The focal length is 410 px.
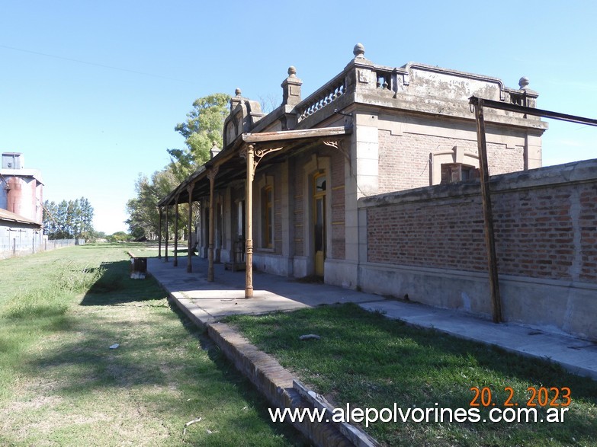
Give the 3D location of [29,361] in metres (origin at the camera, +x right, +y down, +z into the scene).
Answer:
(-3.30, 1.69, 5.00)

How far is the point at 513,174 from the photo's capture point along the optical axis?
5727 mm

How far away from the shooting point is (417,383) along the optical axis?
3.44m

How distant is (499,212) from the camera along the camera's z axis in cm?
598

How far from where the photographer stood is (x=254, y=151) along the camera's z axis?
344 inches

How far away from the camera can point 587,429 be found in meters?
2.62

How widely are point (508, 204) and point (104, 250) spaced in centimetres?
3945

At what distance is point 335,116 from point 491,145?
14.4 ft

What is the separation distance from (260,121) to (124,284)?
7.15 meters

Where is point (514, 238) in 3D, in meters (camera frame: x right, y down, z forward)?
(3.04, 0.22, 5.76)

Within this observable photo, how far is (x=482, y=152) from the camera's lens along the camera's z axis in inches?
235

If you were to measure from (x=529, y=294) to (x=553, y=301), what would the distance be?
1.16ft

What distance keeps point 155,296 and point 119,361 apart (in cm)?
533

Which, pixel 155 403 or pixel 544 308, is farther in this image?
pixel 544 308

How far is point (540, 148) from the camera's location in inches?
460

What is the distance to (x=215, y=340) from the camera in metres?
5.57

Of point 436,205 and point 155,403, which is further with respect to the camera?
point 436,205

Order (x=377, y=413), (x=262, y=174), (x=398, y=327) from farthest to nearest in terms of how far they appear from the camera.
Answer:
(x=262, y=174) → (x=398, y=327) → (x=377, y=413)

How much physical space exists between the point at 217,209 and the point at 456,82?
14.2 meters

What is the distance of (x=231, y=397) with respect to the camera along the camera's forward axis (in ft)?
12.5

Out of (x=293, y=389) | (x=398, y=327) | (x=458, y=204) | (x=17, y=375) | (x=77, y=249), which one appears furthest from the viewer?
(x=77, y=249)

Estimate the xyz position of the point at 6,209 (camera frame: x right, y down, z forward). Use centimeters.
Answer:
(-3441, -171, 4809)

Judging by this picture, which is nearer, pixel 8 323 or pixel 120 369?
pixel 120 369
